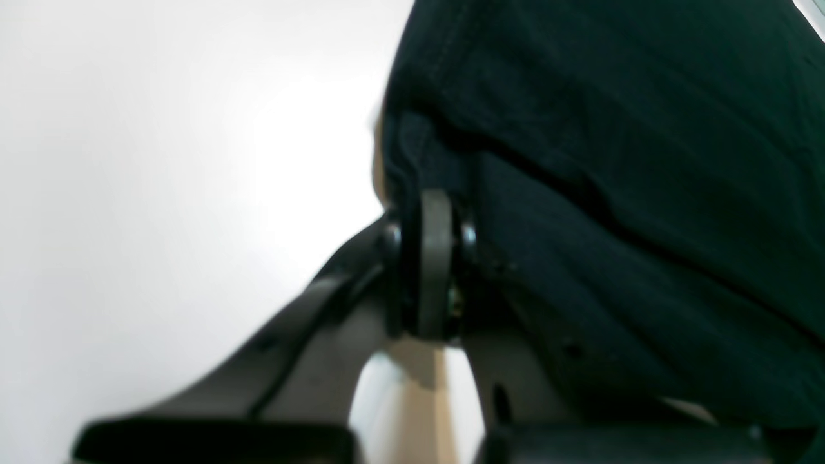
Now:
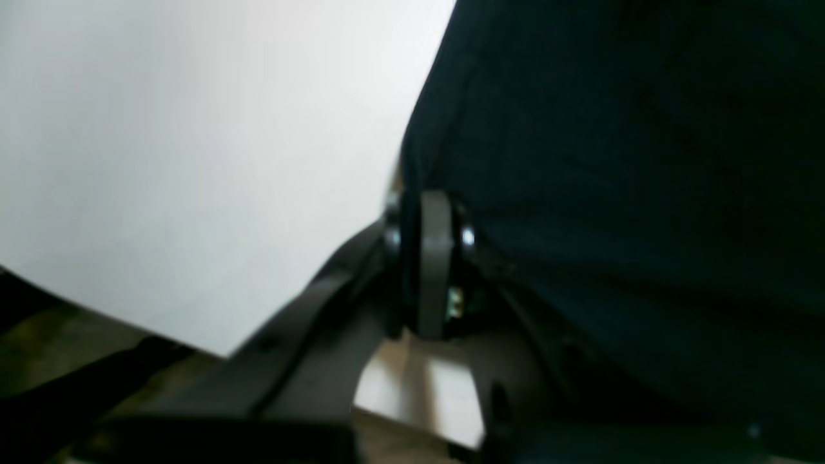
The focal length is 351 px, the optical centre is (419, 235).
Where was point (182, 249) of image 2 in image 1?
out of view
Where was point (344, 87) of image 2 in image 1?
out of view
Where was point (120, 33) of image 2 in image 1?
out of view
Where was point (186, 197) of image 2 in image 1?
out of view
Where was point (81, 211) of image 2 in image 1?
out of view
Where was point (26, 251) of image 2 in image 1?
out of view
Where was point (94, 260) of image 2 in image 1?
out of view
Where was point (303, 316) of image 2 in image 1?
on the gripper
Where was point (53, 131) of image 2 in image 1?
out of view
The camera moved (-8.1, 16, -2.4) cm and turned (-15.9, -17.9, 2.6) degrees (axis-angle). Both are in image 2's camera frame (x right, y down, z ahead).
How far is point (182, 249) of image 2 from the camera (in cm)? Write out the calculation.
Same point in image 1: out of view, so can't triangulate
Estimated depth ~ 15.7 cm
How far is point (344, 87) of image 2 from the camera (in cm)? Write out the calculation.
Same point in image 1: out of view, so can't triangulate
Estimated depth ~ 15.3 cm
